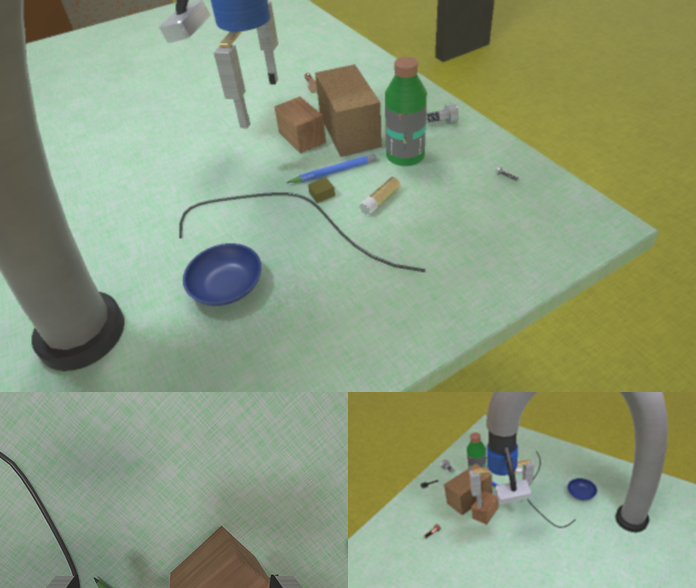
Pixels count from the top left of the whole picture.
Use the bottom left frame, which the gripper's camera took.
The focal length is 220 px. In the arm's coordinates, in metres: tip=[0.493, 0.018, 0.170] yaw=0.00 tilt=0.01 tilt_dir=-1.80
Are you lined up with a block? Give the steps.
Block: pixel (218, 580)
Where the gripper would land: (174, 524)
Error right in the picture ≈ 0.031 m
Error up in the picture ≈ -0.021 m
Picture right, in the arm's axes = (cos(yaw), sin(yaw)) = (cos(0.00), sin(0.00)) = (1.000, 0.000)
Picture up, in the arm's axes = (-sin(yaw), cos(yaw)) = (0.000, 1.000)
Move = error right × picture right + error up × picture up = 0.031 × (1.000, 0.000) + (-0.021) × (0.000, 1.000) = (0.031, -0.021) m
New position = tip + move = (0.493, 0.018) + (0.031, -0.021) = (0.524, -0.003) m
Distance to move = √(0.031² + (-0.021)²) = 0.037 m
Lined up (within 0.02 m)? 0.037 ≥ 0.02, so no
